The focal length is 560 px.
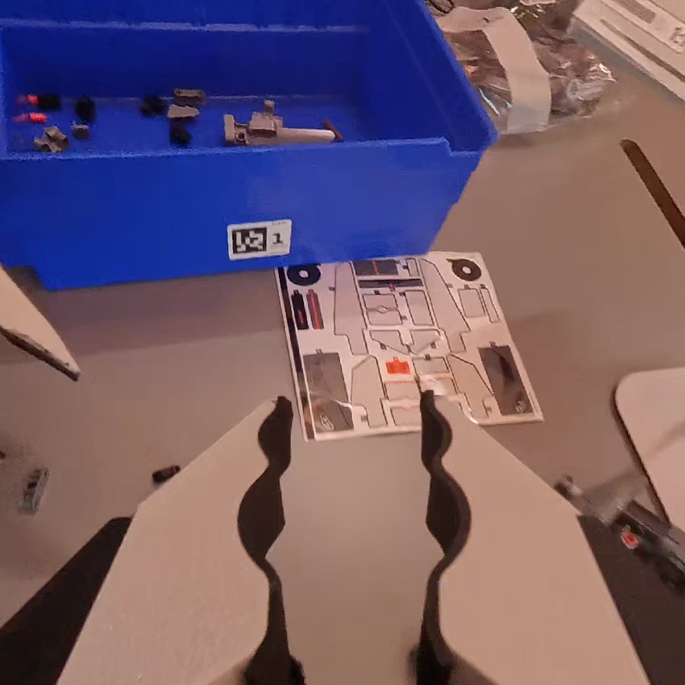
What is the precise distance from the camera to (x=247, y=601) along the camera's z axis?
72 millimetres

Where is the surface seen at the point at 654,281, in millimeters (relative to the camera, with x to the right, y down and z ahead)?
(254, -44, 467)

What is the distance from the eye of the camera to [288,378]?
0.360m

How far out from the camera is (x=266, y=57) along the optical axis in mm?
501

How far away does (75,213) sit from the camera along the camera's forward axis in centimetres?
32.4

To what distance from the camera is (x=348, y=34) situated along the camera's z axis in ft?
1.662

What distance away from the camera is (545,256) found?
46.5cm

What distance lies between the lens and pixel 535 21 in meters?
0.554

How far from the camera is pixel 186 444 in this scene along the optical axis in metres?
0.322

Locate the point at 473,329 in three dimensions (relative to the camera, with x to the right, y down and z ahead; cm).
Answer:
(9.4, -0.5, 40.8)

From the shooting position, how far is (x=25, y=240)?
0.331 metres
